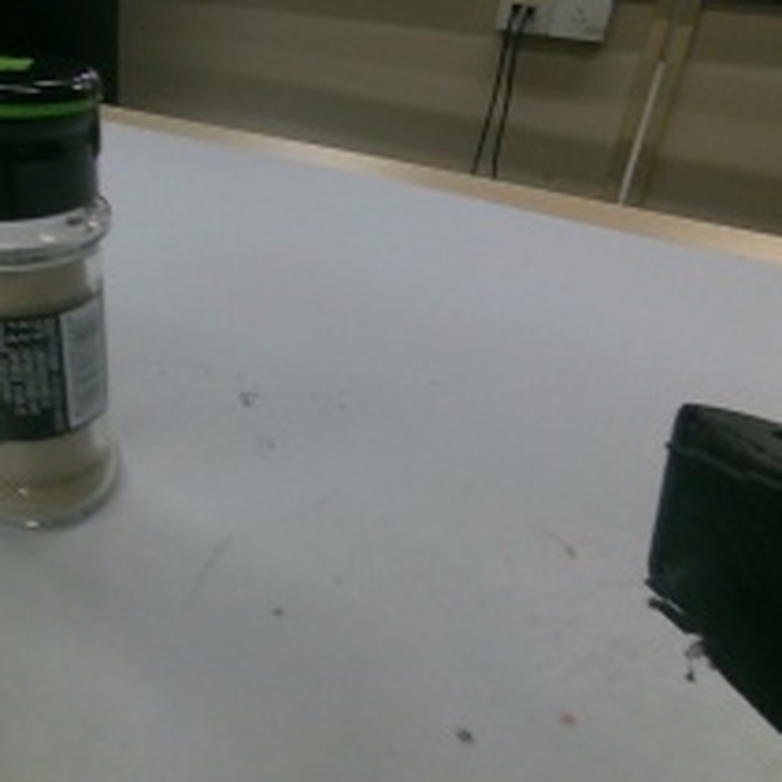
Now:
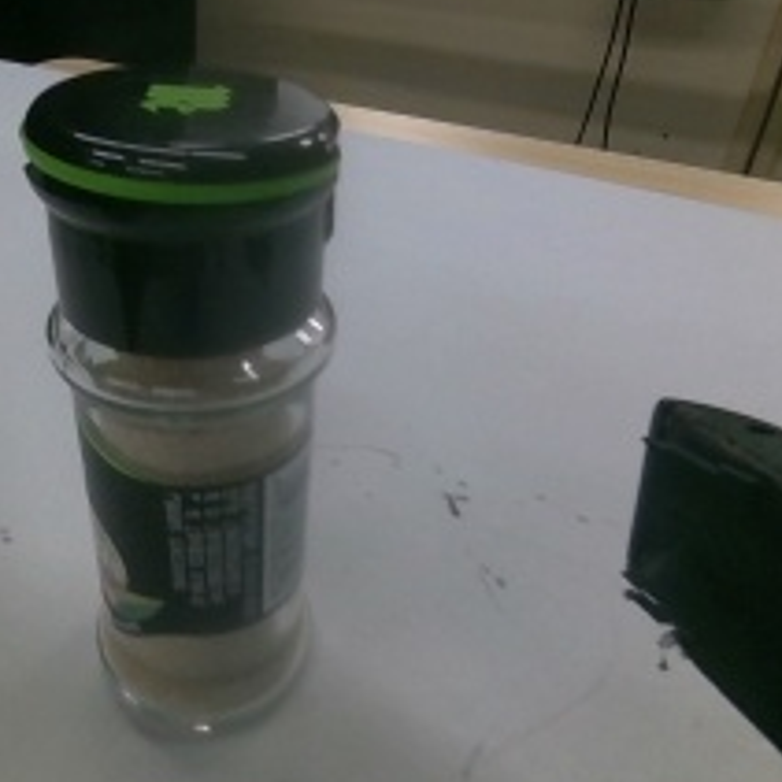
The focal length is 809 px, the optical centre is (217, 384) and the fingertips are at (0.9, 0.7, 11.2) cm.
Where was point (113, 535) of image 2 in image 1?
out of view
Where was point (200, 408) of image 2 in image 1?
[13, 257]
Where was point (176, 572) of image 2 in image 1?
[3, 387]
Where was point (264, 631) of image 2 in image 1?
[76, 446]
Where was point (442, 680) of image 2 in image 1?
[214, 499]
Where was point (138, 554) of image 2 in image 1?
out of view
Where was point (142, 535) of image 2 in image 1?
out of view
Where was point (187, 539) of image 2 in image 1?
[9, 359]
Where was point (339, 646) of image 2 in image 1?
[143, 482]
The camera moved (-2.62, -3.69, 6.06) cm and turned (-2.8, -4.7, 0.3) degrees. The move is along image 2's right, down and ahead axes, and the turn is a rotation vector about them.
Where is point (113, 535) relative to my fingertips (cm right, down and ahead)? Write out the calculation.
Same point in image 1: out of view, so can't triangulate
Depth by eye ≈ 12.7 cm
Right of the camera = (x - centre x) * depth / focal length = (113 - 217) * 12.7 / 809 = -1.6 cm
Down from the camera = (y - centre y) * depth / focal length = (535 - 384) * 12.7 / 809 = 2.4 cm
Offset = (right, down, depth) - fingertips = (-1.6, 2.4, 12.7) - (0.9, 0.7, 11.2) = (-2.5, 1.7, 1.5) cm
Would the fingertips close on that exact spot? no
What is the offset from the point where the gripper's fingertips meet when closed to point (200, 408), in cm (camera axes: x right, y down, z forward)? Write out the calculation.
Same point in image 1: (13, 257)
Lens distortion: small
Corrected for the turn = (13, 257) rotated by (2.8, 4.7, -0.3) degrees = (80, 220)
Disparity in y = 220 - 408 = -188 px
Pixels from centre = 220 - 384 = -164 px
Depth = (focal length * move down - pixels from centre * move ahead) / disparity = (809 * (-3.69) - (-164) * 6.06) / (-188) = (-2985.21 - (-993.84)) / (-188) = -1991.37 / (-188) = 10.6 cm
Right of the camera = (x - centre x) * depth / focal length = (200 - 217) * 10.6 / 809 = -0.2 cm
Down from the camera = (y - centre y) * depth / focal length = (408 - 384) * 10.6 / 809 = 0.3 cm
Offset = (right, down, depth) - fingertips = (-0.2, 0.3, 10.6) - (0.9, 0.7, 11.2) = (-1.1, -0.4, -0.6) cm
Would the fingertips close on that exact spot? yes
